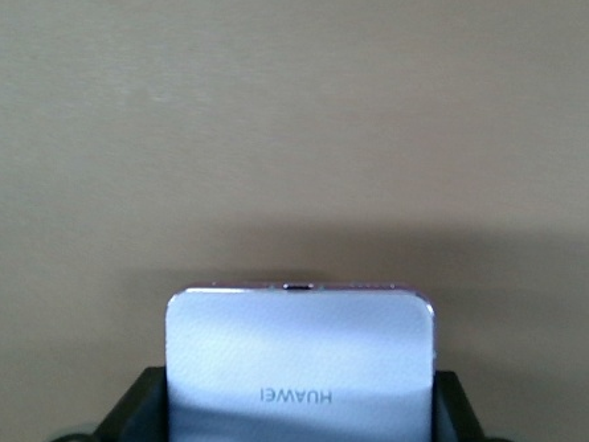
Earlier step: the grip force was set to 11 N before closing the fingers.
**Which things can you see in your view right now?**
I can see a pale Huawei phone, two black gripper fingers and a plain beige-grey surface.

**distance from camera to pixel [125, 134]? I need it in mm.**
182

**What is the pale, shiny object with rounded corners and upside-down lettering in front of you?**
A Huawei phone

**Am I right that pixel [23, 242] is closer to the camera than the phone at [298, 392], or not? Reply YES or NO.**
NO

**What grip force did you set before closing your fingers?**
11 N

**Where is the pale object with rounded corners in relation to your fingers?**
It is between my two black gripper fingers.

